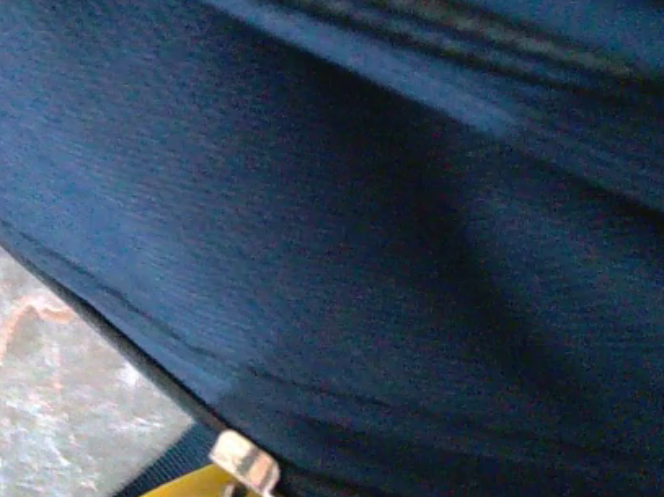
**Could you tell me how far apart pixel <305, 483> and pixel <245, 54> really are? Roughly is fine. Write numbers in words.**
five centimetres

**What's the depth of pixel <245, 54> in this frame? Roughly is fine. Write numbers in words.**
seven centimetres

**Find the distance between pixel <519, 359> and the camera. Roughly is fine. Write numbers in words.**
seven centimetres

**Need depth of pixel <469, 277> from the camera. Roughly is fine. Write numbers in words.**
seven centimetres

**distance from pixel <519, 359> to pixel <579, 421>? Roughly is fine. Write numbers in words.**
one centimetre

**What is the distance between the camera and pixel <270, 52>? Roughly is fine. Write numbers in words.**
seven centimetres

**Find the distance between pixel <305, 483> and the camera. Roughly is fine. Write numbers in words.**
seven centimetres

